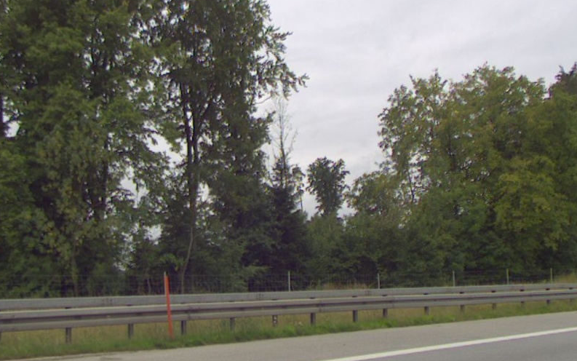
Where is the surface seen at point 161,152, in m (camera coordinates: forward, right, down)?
(34.92, -6.15, -1.32)

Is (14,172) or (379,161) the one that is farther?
(379,161)

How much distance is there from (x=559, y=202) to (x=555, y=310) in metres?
39.0

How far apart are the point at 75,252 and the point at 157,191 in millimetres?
5050

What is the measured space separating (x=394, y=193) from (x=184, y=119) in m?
27.0

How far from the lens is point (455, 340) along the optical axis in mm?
14161

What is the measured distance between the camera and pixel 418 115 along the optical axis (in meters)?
68.2

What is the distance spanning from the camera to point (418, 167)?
6477 centimetres

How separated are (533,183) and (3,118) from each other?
45.8 metres

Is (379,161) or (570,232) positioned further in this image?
(379,161)

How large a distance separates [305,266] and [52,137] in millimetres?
26291

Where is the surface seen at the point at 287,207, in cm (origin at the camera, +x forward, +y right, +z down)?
(5343, -15, 192)

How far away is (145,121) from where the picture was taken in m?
34.9

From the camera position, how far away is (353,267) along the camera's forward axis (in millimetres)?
53222

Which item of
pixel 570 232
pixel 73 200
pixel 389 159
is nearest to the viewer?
pixel 73 200

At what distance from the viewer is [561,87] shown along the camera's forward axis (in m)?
66.6

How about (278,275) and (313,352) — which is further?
(278,275)

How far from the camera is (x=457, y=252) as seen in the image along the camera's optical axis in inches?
2235

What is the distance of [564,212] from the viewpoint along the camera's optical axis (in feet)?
193

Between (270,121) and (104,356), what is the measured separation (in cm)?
4888

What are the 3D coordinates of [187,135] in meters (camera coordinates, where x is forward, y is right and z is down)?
(44.07, -6.19, -2.61)

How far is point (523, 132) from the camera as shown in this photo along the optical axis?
214 ft

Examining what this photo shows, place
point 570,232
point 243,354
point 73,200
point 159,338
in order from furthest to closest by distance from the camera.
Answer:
1. point 570,232
2. point 73,200
3. point 159,338
4. point 243,354
